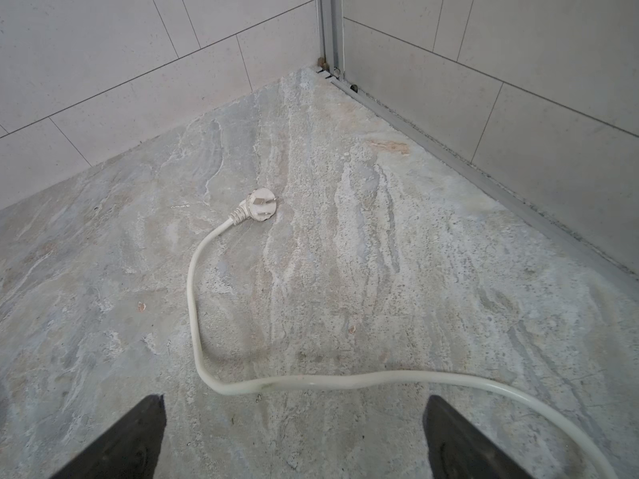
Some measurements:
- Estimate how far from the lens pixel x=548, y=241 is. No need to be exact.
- I'd estimate 10 in.
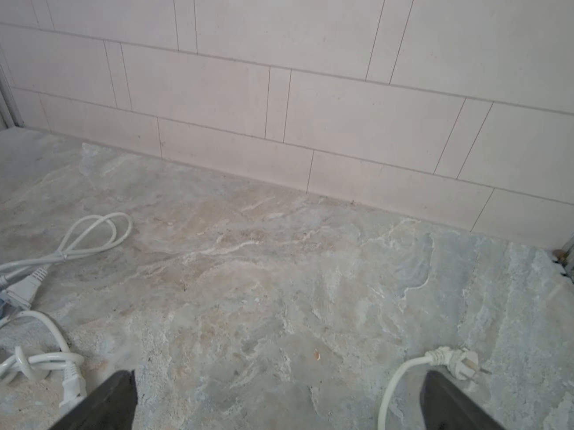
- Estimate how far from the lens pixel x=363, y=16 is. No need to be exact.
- I'd estimate 18 in.
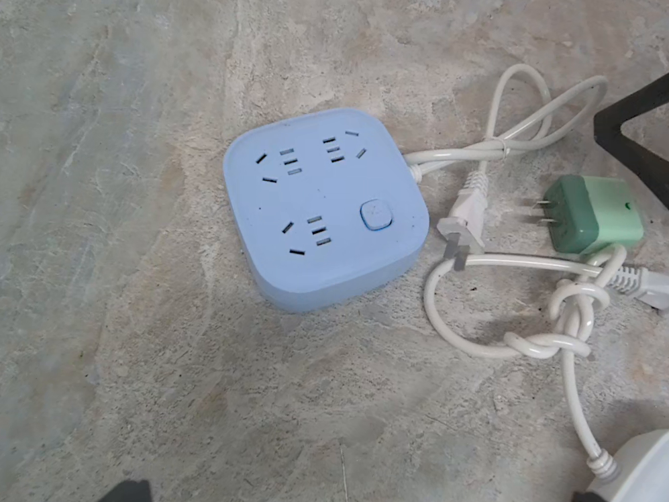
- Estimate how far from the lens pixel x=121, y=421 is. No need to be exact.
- I'd estimate 8 in.
